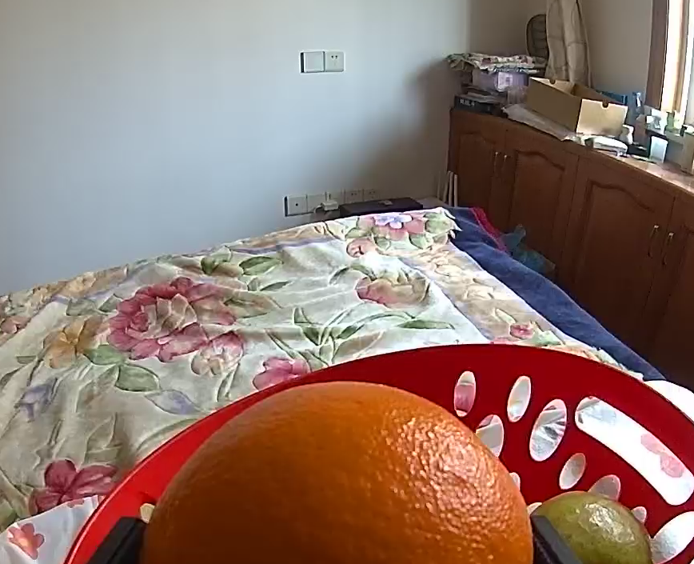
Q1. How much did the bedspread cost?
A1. I can't tell what the bedspread cost from a photo.

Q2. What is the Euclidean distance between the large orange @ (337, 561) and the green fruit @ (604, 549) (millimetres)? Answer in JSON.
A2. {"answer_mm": 125}

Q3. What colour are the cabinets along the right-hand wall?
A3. Reddish brown.

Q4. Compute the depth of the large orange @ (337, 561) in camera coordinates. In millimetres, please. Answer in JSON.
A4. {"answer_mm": 64}

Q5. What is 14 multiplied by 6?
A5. 14 multiplied by 6 is 84.

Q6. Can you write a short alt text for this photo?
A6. A gripper holds an orange over a basket with another fruit in it, in front of a bed with a floral cover.

